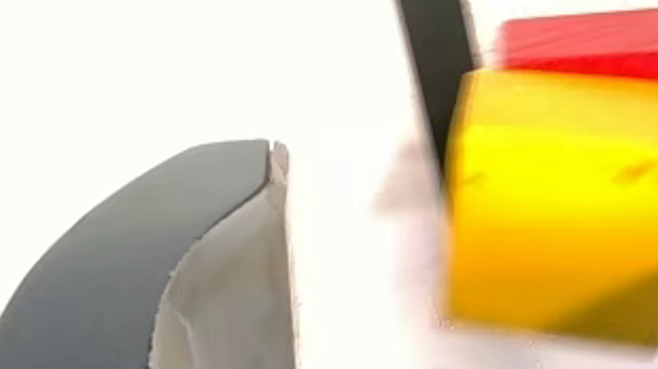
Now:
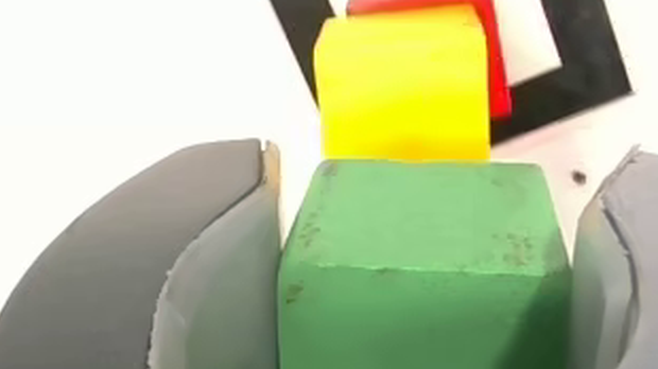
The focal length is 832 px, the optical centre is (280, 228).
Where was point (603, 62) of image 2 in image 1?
out of view
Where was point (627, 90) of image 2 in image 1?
out of view
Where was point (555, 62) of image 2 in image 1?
out of view
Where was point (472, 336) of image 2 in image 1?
out of view
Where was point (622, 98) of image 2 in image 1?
out of view
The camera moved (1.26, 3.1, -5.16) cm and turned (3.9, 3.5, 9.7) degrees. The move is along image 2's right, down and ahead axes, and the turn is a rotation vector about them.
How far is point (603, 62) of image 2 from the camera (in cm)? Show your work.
Same point in image 1: out of view, so can't triangulate
Depth ≈ 26.5 cm
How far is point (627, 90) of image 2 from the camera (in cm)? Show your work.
Same point in image 1: out of view, so can't triangulate
Depth ≈ 26.8 cm
